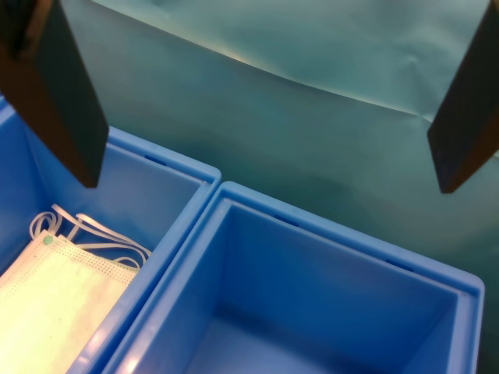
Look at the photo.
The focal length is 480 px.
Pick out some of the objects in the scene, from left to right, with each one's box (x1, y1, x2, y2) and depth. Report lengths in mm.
blue plastic bin: [0, 106, 221, 373], 313 mm
white face mask: [0, 206, 139, 374], 338 mm
blue plastic bin: [104, 182, 484, 374], 319 mm

